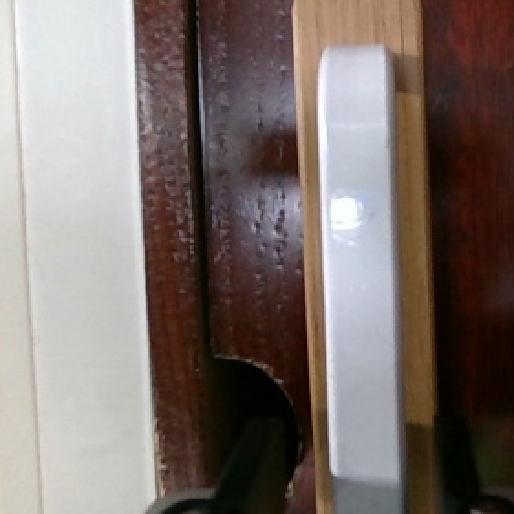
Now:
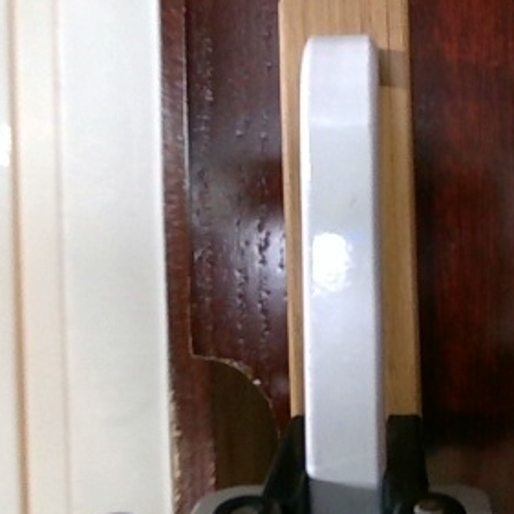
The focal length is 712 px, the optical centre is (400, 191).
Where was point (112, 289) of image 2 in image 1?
[86, 303]
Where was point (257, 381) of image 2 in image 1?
moved
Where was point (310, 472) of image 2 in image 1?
on the gripper
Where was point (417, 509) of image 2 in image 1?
on the gripper
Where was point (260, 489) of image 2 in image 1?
on the gripper
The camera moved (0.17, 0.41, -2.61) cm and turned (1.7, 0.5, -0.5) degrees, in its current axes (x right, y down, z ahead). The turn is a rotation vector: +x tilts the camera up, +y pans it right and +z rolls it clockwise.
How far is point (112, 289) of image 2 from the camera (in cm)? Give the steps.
In image 1: (86, 303)
Lens distortion: small
Corrected for the turn = (86, 303) rotated by (-1.7, -0.5, 0.5) degrees = (76, 322)
Shift in x = 76 - 112 = -36 px
Pixels from centre = 76 - 400 = -324 px
Depth = (focal length × move right - pixels from centre × move ahead) / shift = (712 × 0.17 - (-324) × (-2.61)) / (-36) = (121.04 - 845.64) / (-36) = -724.6 / (-36) = 20.1 cm
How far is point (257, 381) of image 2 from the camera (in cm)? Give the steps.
In image 1: it moved, so can't triangulate
Estimated depth ≈ 16.7 cm
